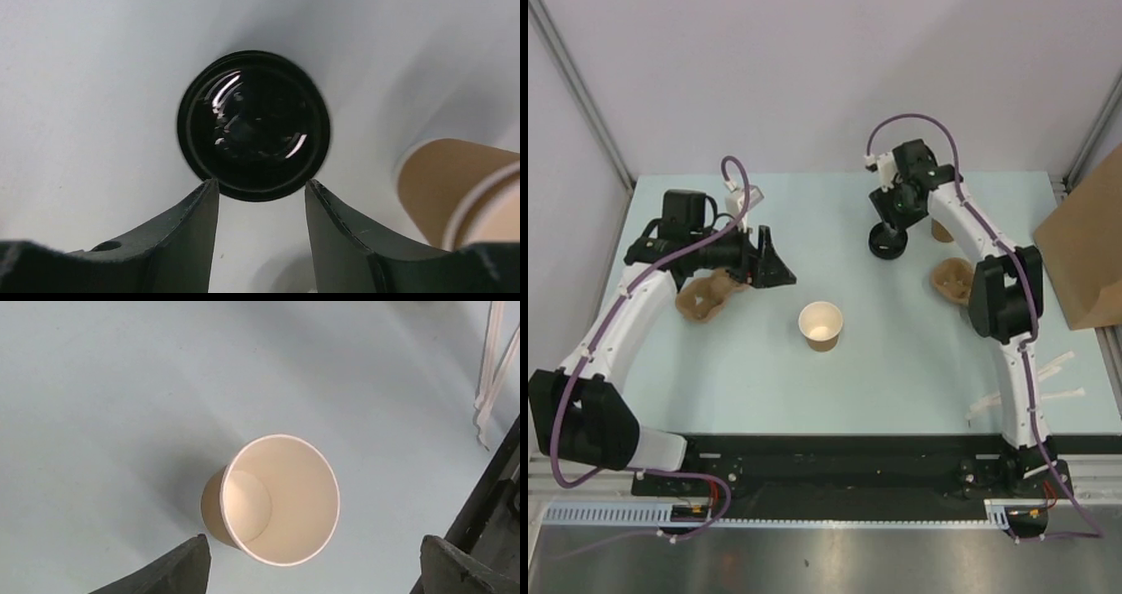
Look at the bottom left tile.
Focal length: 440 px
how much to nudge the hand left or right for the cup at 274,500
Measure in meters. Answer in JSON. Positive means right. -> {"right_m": -0.037}
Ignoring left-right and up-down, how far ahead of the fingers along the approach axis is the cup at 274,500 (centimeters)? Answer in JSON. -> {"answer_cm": 15.9}
